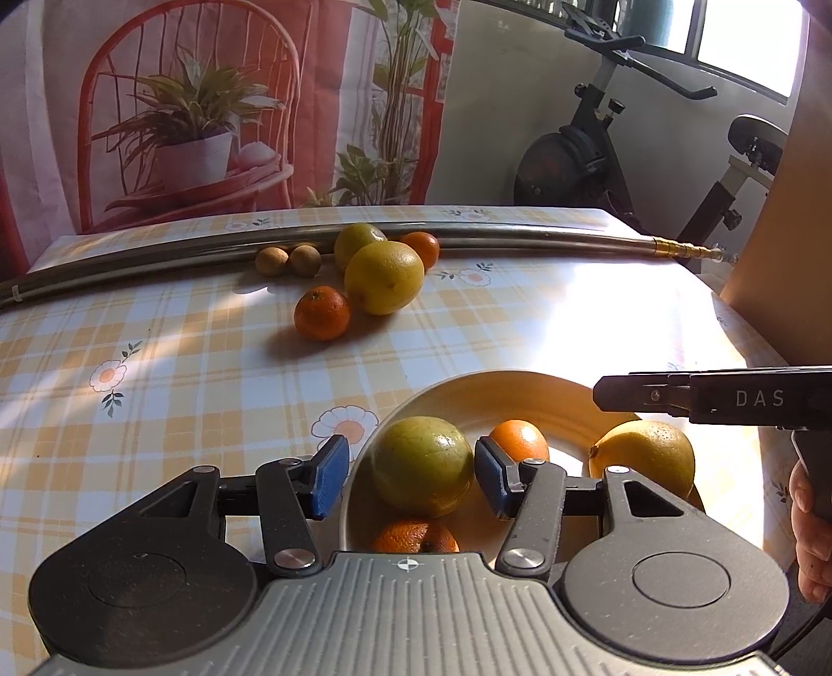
Q: Dragging a cursor across the photo from the right edge to the left edge, which would it pass first, the tangerine at [322, 313] or the lemon?
A: The lemon.
Q: Suppose the robot spins its wrist half a turn around the camera's viewing axis. Would the lemon then appear right or left of the tangerine at [322, 313]?
A: Left.
